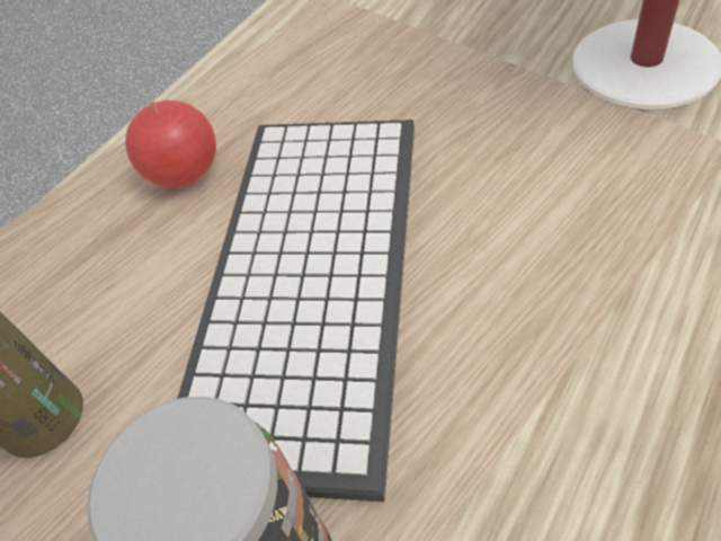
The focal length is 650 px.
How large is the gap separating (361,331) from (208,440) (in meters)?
0.18

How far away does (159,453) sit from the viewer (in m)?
0.23

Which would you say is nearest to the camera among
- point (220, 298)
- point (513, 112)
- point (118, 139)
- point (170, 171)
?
point (220, 298)

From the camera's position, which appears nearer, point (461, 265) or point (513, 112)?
point (461, 265)

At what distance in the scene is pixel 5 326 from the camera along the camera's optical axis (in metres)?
0.34

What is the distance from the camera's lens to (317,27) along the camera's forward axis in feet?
2.11

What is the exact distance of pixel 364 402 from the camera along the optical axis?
37.1 centimetres

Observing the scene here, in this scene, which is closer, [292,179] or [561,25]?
[292,179]

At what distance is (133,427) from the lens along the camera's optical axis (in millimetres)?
242

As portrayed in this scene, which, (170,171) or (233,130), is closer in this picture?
(170,171)

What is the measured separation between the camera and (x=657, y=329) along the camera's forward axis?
1.293 feet

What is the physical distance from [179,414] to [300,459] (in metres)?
0.13

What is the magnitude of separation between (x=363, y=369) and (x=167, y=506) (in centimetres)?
17.7

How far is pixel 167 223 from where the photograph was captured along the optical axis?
0.50 metres

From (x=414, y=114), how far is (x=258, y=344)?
249 mm

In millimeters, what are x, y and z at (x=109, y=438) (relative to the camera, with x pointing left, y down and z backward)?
(153, 103, -397)

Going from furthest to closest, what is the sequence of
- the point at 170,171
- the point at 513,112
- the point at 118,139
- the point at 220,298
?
the point at 118,139
the point at 513,112
the point at 170,171
the point at 220,298

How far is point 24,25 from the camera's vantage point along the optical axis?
93.16 inches

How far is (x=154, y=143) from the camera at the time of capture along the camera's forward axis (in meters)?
0.48

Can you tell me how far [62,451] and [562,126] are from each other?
1.389ft

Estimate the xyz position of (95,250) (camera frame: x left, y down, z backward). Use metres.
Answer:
(0.202, -0.015, -0.496)

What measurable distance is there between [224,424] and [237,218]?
0.857 feet

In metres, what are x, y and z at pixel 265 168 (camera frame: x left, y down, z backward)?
(0.073, -0.079, -0.502)
